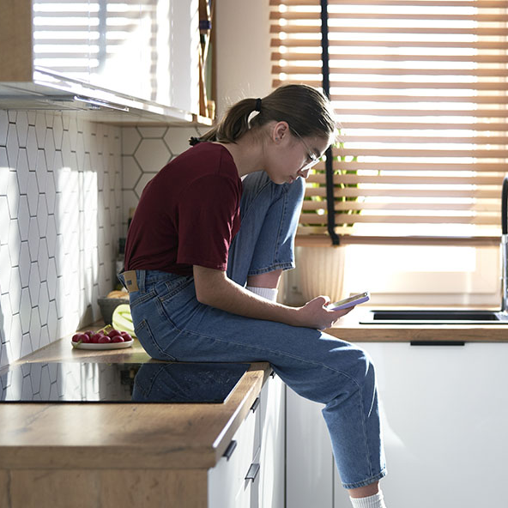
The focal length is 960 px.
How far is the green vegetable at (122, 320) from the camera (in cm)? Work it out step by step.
Endpoints: (124, 303), (132, 336)
Real span ≈ 9.1 cm
Span in pixels = √((132 - 124)² + (336 - 303)²) = 34 px
Depth = focal length · real span / span in pixels = 960 · 9.1 / 34 = 256.9 cm
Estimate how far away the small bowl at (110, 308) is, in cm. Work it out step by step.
Endpoints: (97, 302), (128, 302)
Real span ≈ 9.3 cm
Span in pixels = 128 - 97 = 31 px
Depth = focal length · real span / span in pixels = 960 · 9.3 / 31 = 288.0 cm
